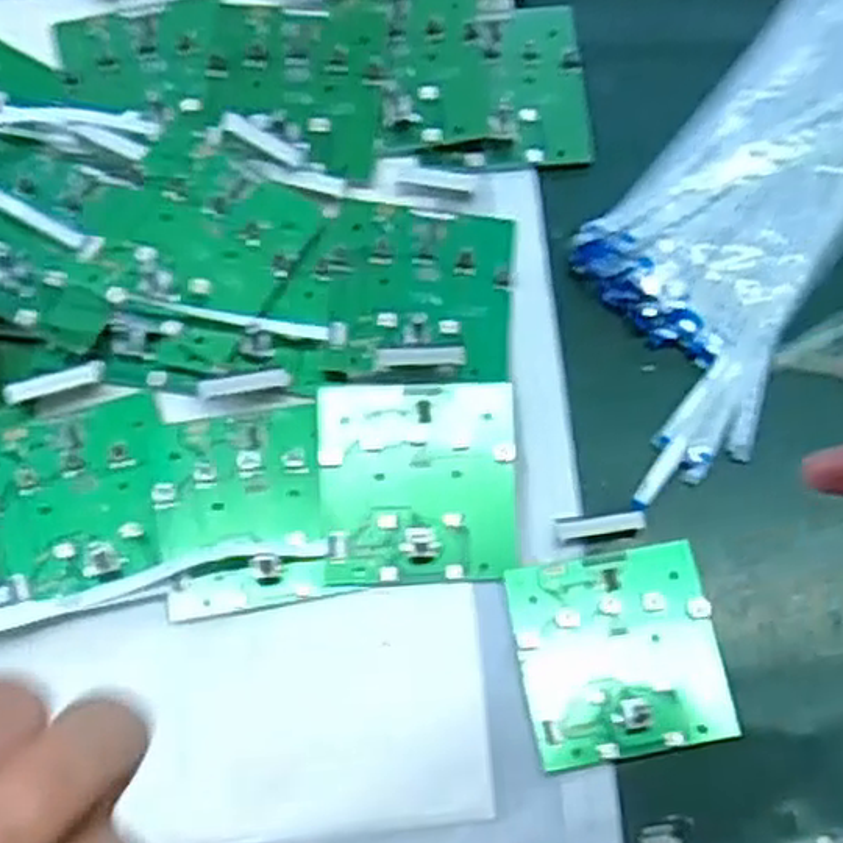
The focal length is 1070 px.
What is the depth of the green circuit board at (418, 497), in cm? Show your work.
Edges: (318, 482), (517, 482)
True span: about 7.8 cm
Span in the image = 517 - 318 = 199 px
Distance from the camera = focal length * true span / span in the image = 1070 * 7.8 / 199 = 41.9 cm
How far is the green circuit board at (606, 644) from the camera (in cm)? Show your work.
Edges: (601, 554), (641, 757)
True span: about 8.0 cm
Span in the image = sqrt((641 - 601)^2 + (757 - 554)^2) = 207 px
Distance from the camera = focal length * true span / span in the image = 1070 * 8.0 / 207 = 41.4 cm
